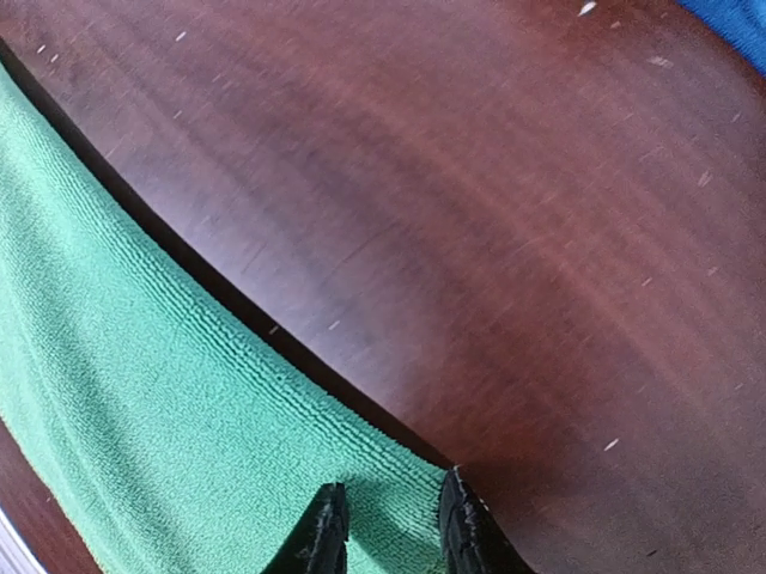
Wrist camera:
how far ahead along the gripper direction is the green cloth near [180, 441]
0.014 meters
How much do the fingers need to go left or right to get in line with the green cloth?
Left by 0.064 meters
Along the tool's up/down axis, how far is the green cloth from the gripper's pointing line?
Up by 0.002 meters
